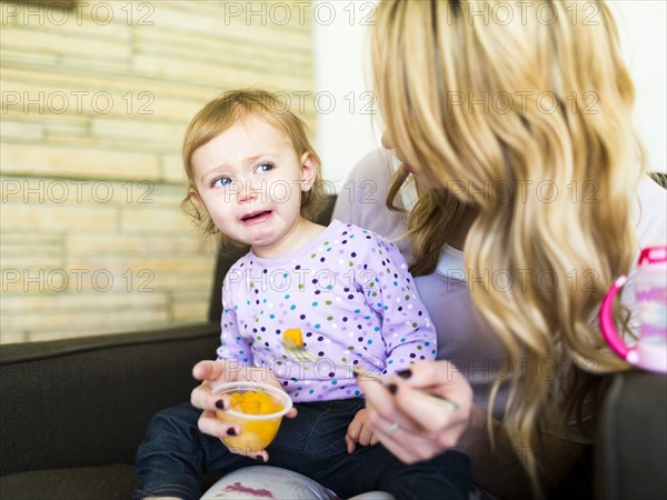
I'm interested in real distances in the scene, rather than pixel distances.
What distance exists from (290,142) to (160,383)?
58 cm

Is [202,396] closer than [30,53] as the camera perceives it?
Yes

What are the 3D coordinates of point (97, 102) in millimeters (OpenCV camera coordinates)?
(-617, -385, 1679)

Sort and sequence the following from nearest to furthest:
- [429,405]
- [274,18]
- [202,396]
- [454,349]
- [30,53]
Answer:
[429,405], [202,396], [454,349], [30,53], [274,18]

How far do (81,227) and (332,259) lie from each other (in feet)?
3.12

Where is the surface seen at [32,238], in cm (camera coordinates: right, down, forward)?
(-77, -3, 165)

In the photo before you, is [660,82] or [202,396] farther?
[660,82]

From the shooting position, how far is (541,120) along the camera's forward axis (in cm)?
77

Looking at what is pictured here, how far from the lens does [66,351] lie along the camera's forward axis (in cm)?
121

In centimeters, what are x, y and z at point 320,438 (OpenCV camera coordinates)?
(-2, 28, 95)

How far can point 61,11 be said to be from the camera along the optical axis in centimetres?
162

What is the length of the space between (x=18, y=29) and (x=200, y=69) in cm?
47

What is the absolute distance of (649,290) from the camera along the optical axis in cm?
71

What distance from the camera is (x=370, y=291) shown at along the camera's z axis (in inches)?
39.8

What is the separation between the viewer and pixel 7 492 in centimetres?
97

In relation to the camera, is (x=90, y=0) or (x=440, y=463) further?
(x=90, y=0)

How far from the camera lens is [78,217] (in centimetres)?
169

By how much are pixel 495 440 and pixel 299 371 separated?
310mm

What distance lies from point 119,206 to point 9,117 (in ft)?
1.12

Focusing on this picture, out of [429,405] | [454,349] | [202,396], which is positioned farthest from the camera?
[454,349]

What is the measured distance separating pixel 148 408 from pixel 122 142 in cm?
76

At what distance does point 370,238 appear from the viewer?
1.06 metres

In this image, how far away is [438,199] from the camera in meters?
1.06
